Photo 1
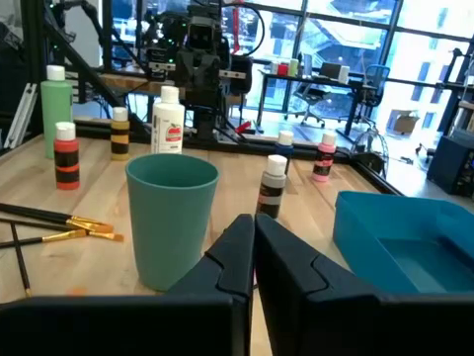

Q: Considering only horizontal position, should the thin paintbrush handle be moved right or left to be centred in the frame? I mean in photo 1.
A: right
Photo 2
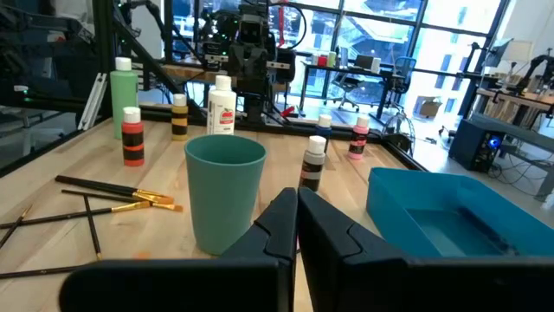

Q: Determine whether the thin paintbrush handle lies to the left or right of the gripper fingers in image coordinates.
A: left
